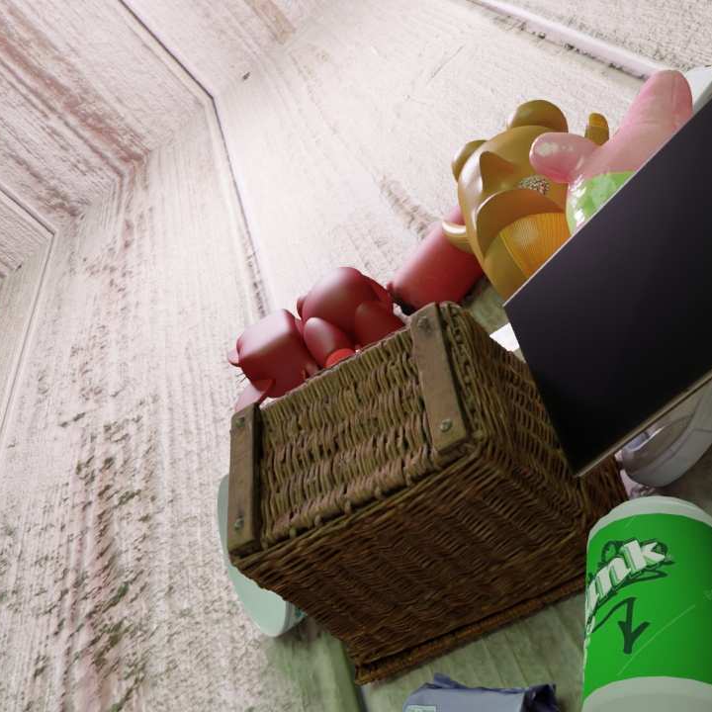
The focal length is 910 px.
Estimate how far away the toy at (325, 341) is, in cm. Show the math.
Edges: (235, 409), (399, 316)
Physical size ≈ 20.6 cm
Size in pixels = √((399 - 235)² + (409 - 316)²) = 189 px
Depth = focal length × physical size / size in pixels = 910 × 20.6 / 189 = 99.2 cm
